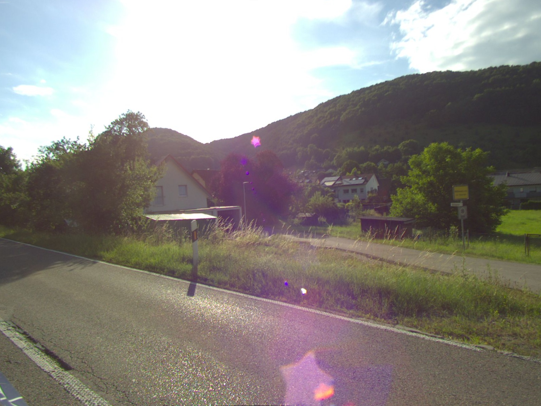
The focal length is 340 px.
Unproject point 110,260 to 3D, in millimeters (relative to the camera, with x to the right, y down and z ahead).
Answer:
(-4321, 1502, 8934)

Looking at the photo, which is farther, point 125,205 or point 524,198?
point 524,198

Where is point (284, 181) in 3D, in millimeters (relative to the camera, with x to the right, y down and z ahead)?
(1755, -2661, 42894)

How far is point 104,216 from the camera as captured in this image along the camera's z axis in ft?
50.6

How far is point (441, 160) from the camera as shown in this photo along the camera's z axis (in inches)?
1284

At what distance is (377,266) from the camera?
12692 millimetres

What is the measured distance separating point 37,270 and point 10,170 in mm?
43013

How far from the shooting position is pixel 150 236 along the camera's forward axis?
508 inches

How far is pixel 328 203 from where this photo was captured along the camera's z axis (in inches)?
2072

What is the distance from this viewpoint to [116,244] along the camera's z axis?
34.3 feet

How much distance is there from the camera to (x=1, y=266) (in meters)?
8.26

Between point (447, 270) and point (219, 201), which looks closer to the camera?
point (447, 270)

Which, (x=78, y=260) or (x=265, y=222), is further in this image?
(x=265, y=222)

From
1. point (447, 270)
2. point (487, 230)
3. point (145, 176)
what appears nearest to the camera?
point (447, 270)

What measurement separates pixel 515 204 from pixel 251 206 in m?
68.0

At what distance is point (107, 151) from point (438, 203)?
1086 inches

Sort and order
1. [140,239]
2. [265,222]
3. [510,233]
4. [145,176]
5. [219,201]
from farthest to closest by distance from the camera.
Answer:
1. [219,201]
2. [265,222]
3. [510,233]
4. [145,176]
5. [140,239]

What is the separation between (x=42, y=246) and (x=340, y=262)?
448 inches

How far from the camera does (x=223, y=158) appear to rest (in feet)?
151

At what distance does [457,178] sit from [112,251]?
30656mm

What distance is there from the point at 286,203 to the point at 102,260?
33.0 meters

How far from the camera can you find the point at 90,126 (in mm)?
15905

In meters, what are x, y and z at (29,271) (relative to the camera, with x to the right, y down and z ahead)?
(-5.60, 1.55, 7.62)
